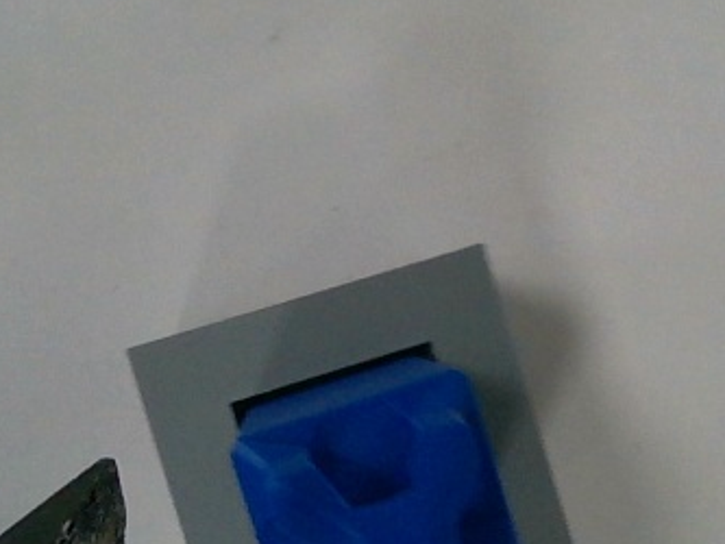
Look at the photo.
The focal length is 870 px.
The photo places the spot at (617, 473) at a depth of 11.7 inches.
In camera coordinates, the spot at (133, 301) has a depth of 11.3 inches.
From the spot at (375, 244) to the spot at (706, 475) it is 5.6 inches.
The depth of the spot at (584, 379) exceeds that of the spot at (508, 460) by 3.4 inches.
